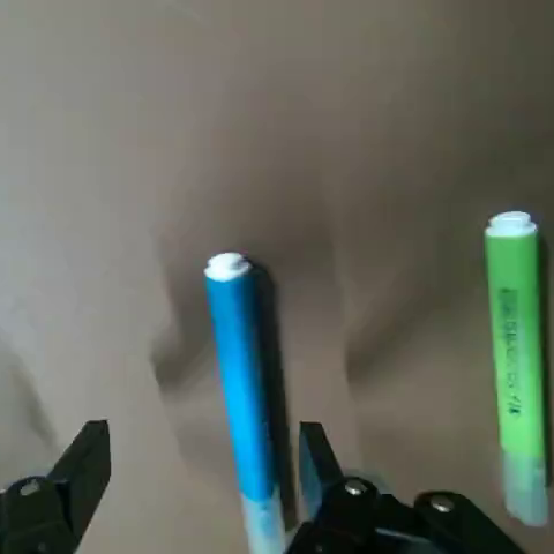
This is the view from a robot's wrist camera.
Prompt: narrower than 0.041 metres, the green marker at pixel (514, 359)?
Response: Yes

